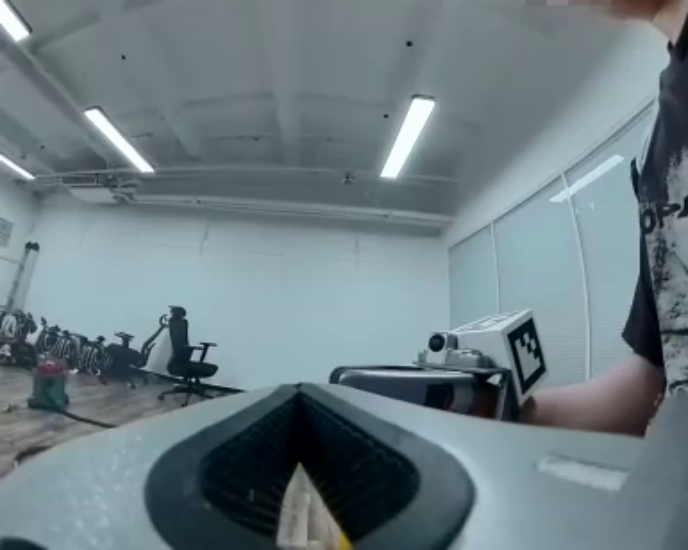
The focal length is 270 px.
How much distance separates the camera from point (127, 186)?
11.0 feet
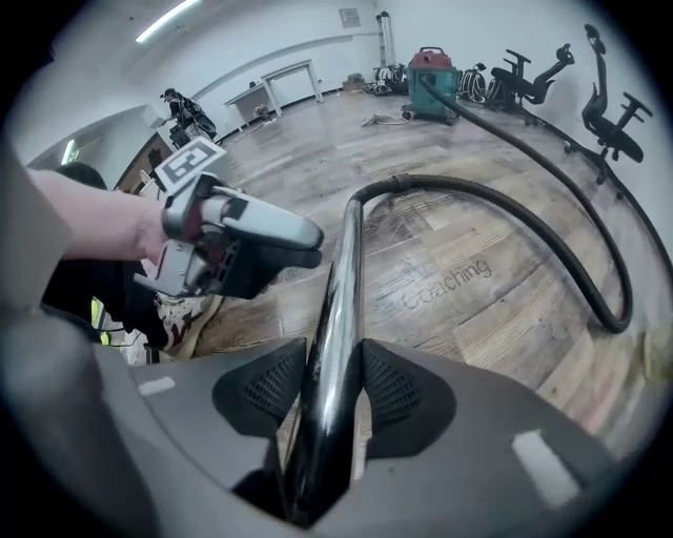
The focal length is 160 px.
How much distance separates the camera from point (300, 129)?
3.6 feet
